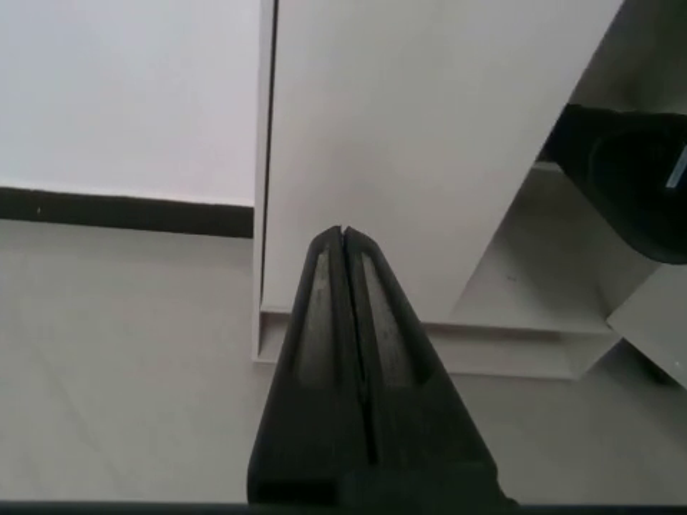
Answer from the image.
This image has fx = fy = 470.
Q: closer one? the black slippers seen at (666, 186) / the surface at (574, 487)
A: the black slippers seen at (666, 186)
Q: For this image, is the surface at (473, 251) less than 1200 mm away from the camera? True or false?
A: true
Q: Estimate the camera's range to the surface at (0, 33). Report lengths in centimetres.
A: 60.7 cm
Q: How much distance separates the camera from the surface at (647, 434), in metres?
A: 0.791 m
